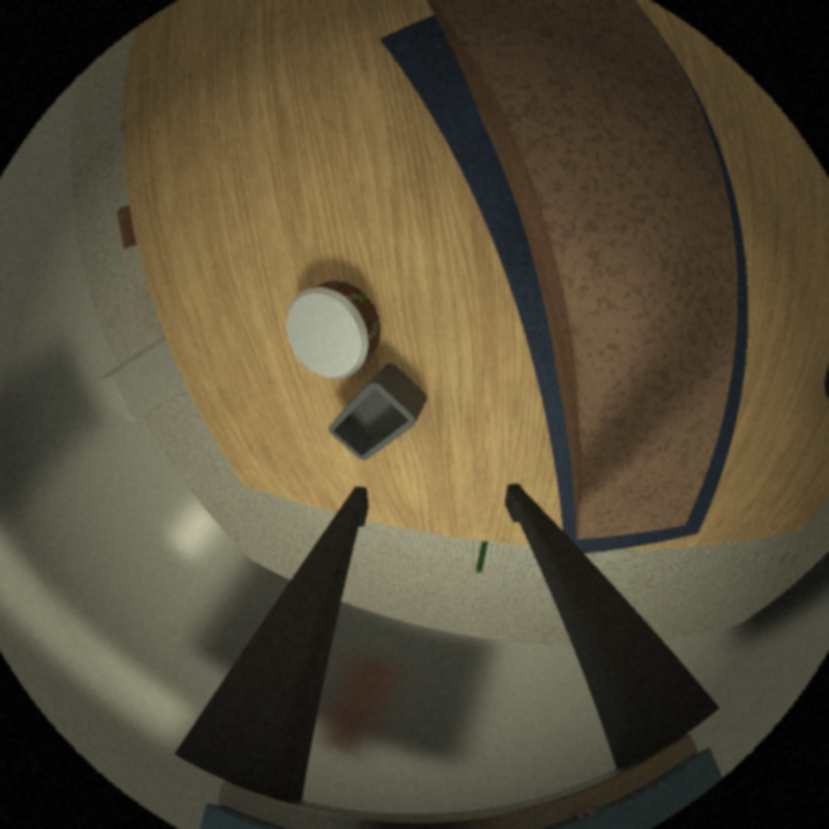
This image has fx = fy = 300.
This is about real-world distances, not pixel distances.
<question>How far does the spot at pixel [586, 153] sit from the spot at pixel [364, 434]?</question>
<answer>30.9 cm</answer>
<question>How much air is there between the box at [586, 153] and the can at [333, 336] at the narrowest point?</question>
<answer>13.3 cm</answer>
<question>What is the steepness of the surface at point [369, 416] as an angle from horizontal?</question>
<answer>0 degrees</answer>
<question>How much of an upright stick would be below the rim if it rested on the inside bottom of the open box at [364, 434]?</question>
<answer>3.1 cm</answer>
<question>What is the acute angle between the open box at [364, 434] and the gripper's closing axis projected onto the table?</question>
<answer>48 degrees</answer>
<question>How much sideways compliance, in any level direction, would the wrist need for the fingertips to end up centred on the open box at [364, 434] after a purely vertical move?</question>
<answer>11.5 cm</answer>
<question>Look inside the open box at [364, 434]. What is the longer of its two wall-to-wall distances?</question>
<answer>8.1 cm</answer>
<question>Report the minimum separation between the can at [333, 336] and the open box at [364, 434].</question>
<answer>1.5 cm</answer>
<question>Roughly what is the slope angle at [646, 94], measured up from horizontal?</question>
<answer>0 degrees</answer>
